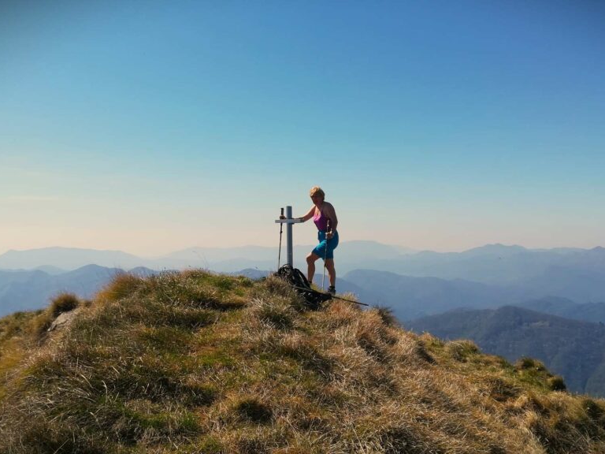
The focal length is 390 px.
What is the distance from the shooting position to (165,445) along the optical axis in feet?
15.0

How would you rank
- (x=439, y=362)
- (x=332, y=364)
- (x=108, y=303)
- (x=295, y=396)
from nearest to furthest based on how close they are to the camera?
(x=295, y=396), (x=332, y=364), (x=108, y=303), (x=439, y=362)

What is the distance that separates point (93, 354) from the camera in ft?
20.1

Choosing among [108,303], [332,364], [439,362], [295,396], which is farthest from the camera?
[439,362]

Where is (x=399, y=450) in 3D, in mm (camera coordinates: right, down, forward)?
(1250, 2891, 4899)

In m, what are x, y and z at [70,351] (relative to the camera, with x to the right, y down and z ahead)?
(-3.56, 1.94, 6.14)

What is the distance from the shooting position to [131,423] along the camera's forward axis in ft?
16.0

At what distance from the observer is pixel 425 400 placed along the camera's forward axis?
6698mm

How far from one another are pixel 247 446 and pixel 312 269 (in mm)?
7779

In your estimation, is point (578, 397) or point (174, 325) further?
point (578, 397)

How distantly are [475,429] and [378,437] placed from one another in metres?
2.22

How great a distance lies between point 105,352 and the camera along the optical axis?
6.24 m

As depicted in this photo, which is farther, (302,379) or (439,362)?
(439,362)

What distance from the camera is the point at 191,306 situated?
29.1 feet

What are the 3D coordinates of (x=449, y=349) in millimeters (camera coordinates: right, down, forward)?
(4832, 4050, 12383)

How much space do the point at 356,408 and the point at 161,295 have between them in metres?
5.31

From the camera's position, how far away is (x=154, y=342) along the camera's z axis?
7.00 metres

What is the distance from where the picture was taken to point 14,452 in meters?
4.15

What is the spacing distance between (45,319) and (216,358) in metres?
6.71

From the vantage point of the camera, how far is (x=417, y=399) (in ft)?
21.4

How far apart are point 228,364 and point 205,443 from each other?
1.99 metres

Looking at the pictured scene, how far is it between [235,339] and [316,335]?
1732 millimetres
